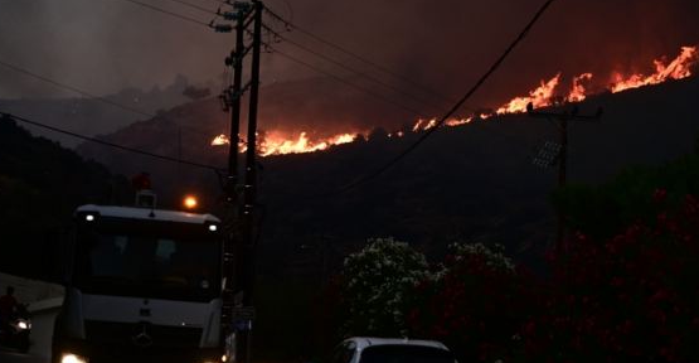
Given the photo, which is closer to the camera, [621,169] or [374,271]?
[621,169]

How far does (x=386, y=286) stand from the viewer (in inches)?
1349

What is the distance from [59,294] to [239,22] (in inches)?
707

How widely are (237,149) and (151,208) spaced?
63.5ft

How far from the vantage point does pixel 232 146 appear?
37738 mm

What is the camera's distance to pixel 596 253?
1774 centimetres

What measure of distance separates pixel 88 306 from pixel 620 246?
7726 millimetres

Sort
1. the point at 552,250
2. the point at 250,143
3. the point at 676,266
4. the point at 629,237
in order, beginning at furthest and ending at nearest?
1. the point at 250,143
2. the point at 552,250
3. the point at 629,237
4. the point at 676,266

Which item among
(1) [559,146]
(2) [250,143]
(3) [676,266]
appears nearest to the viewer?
(3) [676,266]

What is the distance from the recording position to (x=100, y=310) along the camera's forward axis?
16921mm

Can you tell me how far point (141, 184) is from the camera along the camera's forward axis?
20.0 metres

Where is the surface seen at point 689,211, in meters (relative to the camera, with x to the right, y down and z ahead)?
(4.35, 0.38, 14.85)

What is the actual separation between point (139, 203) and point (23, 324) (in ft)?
66.5

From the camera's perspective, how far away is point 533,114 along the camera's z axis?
46475 mm

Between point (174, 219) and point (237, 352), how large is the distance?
18.9 m

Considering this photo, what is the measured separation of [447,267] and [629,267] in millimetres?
13877

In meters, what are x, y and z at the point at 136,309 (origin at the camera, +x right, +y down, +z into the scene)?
(-3.11, 1.87, 17.06)

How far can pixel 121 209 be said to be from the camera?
57.9 ft

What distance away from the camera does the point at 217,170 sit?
37.6 m

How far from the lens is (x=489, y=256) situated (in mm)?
31674

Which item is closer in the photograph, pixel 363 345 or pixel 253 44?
pixel 363 345

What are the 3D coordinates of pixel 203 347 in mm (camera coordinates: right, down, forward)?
(-2169, 2459, 17325)

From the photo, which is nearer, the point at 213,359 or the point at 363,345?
the point at 363,345
